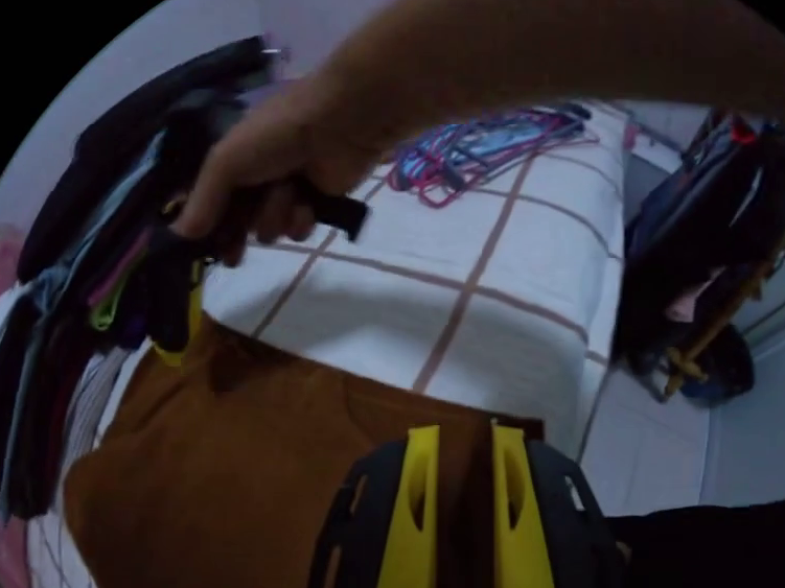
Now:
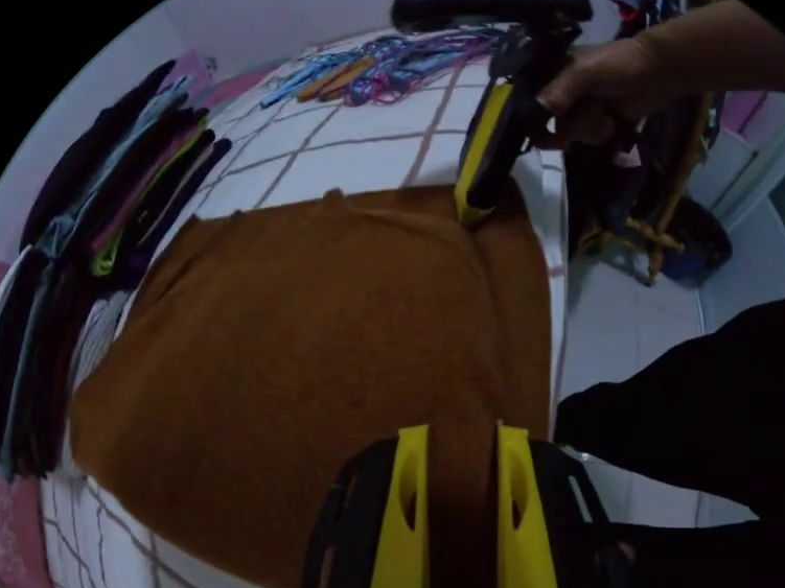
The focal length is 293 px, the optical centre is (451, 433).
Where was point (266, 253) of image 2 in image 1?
[255, 430]
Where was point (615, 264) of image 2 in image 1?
[638, 376]
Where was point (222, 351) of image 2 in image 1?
[211, 542]
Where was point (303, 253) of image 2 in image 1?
[293, 458]
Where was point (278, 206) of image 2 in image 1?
[278, 346]
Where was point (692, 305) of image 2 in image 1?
[700, 427]
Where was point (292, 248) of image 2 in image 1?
[282, 441]
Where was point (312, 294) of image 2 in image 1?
[298, 528]
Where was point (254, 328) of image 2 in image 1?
[242, 536]
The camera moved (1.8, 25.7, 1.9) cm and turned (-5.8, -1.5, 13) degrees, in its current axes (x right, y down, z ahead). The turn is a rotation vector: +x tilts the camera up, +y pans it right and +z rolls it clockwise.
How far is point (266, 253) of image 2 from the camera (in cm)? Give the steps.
Same point in image 1: (255, 430)
Lens distortion: too large to triangulate
Estimated depth ≈ 30.0 cm
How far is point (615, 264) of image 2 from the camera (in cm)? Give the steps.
Same point in image 1: (638, 376)
Lens distortion: too large to triangulate
Estimated depth ≈ 135.5 cm
